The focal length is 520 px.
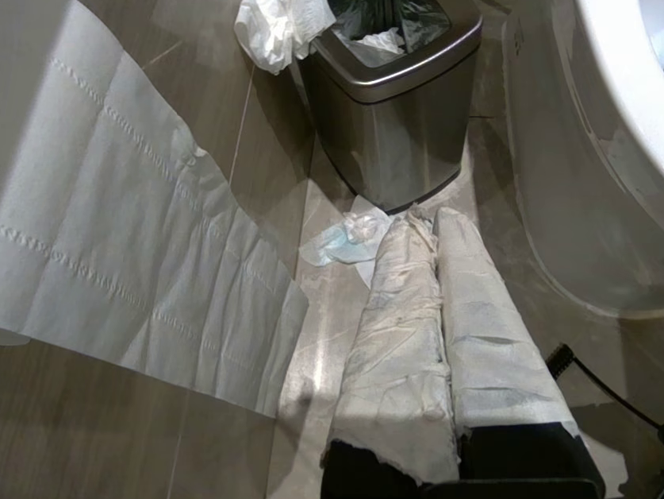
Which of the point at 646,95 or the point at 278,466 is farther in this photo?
the point at 278,466

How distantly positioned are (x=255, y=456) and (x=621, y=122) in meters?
0.547

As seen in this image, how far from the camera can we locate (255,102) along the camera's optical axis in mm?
607

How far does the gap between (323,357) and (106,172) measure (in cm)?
57.8

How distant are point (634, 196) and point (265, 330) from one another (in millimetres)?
299

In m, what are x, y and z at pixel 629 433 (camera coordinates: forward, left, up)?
(0.619, -0.384, -0.238)

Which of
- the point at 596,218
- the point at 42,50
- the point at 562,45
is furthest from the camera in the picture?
the point at 596,218

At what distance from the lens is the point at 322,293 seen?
0.770 metres

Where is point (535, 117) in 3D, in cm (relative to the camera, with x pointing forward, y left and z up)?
(69.0, -28.3, 18.4)

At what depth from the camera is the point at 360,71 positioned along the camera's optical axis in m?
0.535

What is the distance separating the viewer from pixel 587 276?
0.649 metres

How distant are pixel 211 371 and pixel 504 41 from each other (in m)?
0.854

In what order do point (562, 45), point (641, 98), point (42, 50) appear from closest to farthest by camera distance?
1. point (42, 50)
2. point (641, 98)
3. point (562, 45)

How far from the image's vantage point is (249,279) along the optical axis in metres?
0.318

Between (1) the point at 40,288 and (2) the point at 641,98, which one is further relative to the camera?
(2) the point at 641,98

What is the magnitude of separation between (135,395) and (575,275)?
1.839ft

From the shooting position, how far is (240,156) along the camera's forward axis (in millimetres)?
561

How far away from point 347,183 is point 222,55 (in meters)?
0.359

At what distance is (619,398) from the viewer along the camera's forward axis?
0.637m

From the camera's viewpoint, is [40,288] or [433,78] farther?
[433,78]

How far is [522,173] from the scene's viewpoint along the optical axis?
0.773 m

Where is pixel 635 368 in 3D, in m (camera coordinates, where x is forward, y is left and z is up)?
(0.646, -0.409, -0.160)

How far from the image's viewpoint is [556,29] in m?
0.445
